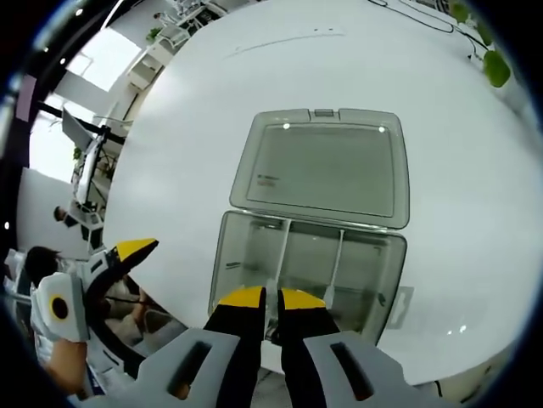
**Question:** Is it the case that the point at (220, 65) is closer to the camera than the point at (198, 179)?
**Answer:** no

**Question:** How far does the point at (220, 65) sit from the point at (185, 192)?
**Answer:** Estimated: 0.315m.

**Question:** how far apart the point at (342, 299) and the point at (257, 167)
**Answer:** Around 0.159m.

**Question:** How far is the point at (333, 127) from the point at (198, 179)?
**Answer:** About 0.197m apart.

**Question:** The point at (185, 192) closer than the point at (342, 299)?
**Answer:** no

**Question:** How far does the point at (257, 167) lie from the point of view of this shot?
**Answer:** It's 0.182m away.

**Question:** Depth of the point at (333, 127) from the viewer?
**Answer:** 0.162m.

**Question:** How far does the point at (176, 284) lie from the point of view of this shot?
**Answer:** The point at (176, 284) sits about 0.237m away.

